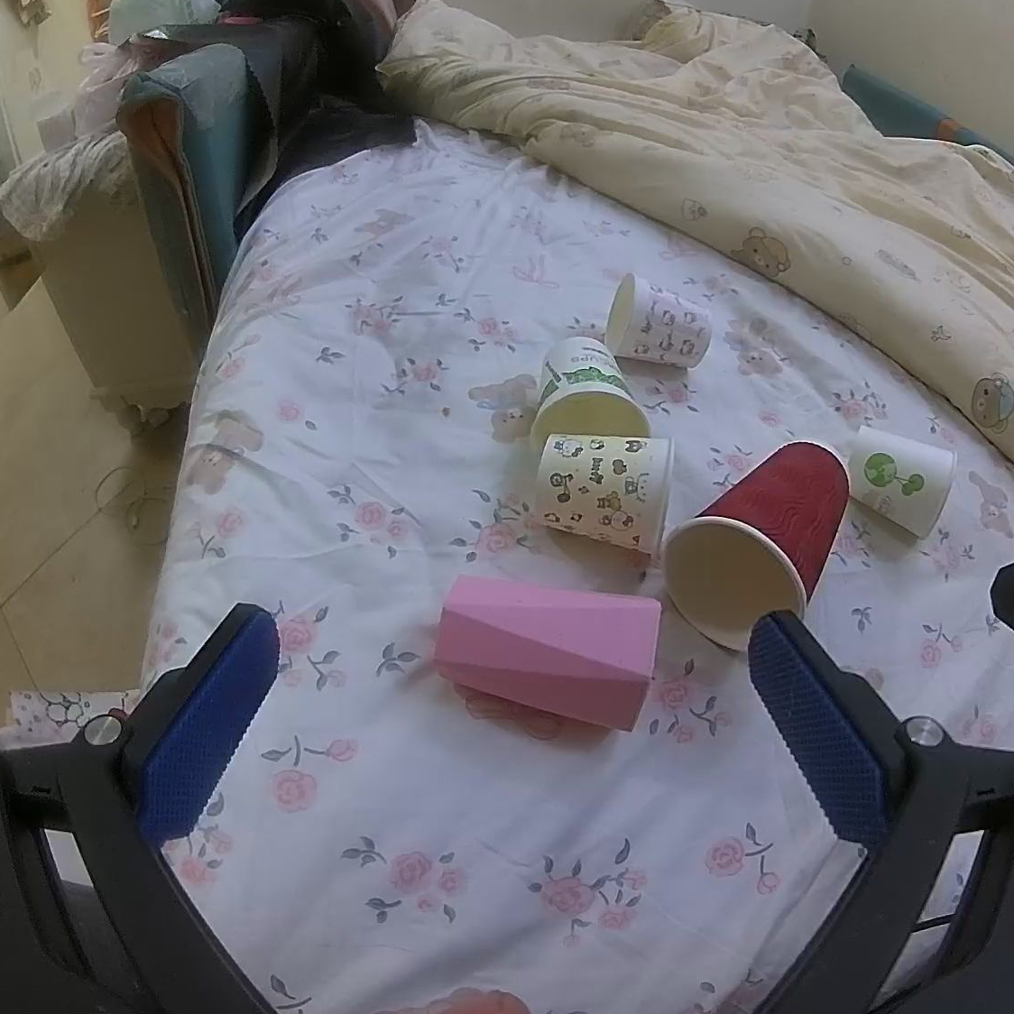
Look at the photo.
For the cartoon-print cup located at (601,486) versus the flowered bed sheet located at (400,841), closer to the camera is the flowered bed sheet.
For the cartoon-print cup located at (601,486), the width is 7.1 centimeters.
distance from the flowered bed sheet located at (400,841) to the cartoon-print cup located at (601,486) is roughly 20.2 centimeters
